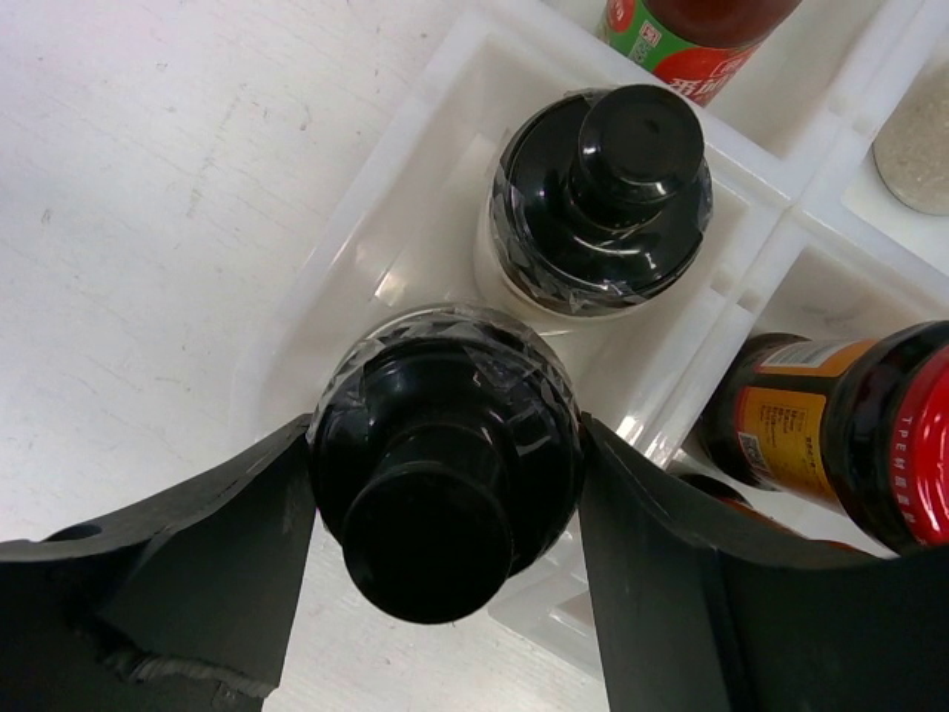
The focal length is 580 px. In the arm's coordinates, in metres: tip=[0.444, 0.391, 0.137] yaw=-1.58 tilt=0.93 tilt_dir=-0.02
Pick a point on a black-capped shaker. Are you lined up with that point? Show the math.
Black-capped shaker: at (445, 401)
Where the gripper would land if it went straight down: (450, 429)
Offset right in the image ≈ 0.000 m
Offset up in the image ≈ 0.008 m
Image right, in the arm's axes = (cos(yaw), sin(yaw)) = (cos(-1.58), sin(-1.58)) = (-0.009, -1.000)
Image up, in the arm's axes = (-sin(yaw), cos(yaw)) = (1.000, -0.009)
Move = offset right × image right + offset up × image up = 0.000 × (-0.009, -1.000) + 0.008 × (1.000, -0.009) = (0.008, 0.000) m
Target = tip + move = (0.444, 0.391) + (0.008, 0.000) = (0.452, 0.391) m
Distance to move = √(0.008² + 0.000²) = 0.008 m
Lined up (within 0.02 m)? 0.008 < 0.02, so yes
